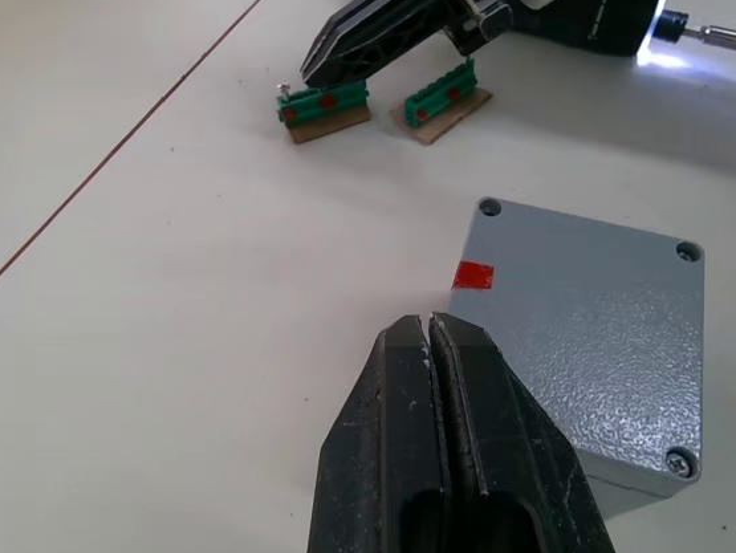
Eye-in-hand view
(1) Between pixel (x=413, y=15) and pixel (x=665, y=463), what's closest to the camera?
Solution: In the comparison between pixel (x=413, y=15) and pixel (x=665, y=463), the closer to the camera is pixel (x=665, y=463).
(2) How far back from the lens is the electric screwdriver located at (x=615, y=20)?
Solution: The depth of the electric screwdriver located at (x=615, y=20) is 10.6 in.
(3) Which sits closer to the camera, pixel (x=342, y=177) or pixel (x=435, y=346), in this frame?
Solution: Pixel (x=342, y=177) and pixel (x=435, y=346) differ in depth, and the closer of them is pixel (x=435, y=346).
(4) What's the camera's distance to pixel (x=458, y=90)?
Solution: Relative to the camera, pixel (x=458, y=90) sits at a depth of 10.4 in.
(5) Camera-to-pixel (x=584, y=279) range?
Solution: The camera is separated from pixel (x=584, y=279) by 5.8 in.
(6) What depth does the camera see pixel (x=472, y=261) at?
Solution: In camera coordinates, pixel (x=472, y=261) has a depth of 6.1 in.
